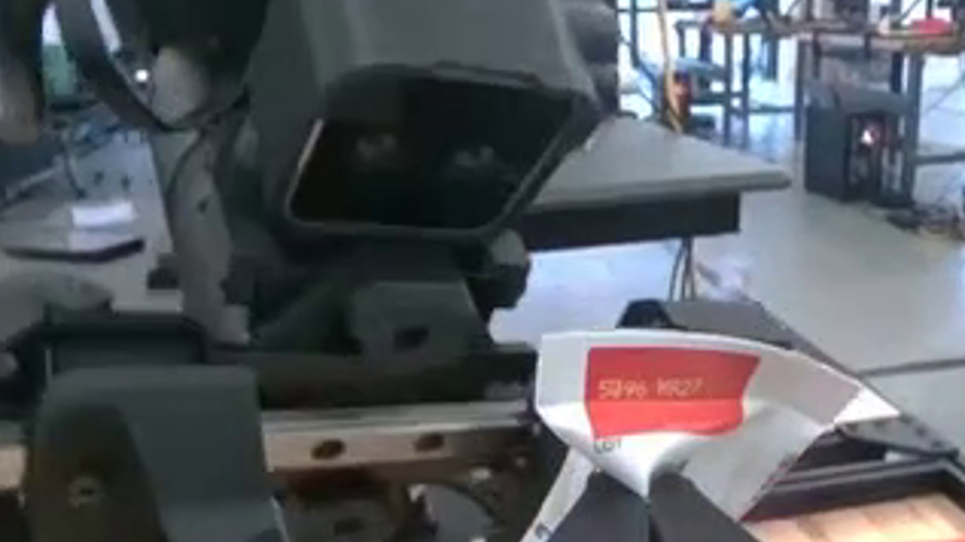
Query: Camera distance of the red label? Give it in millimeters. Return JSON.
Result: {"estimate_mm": 114}
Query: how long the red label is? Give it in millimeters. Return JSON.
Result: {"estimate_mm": 19}
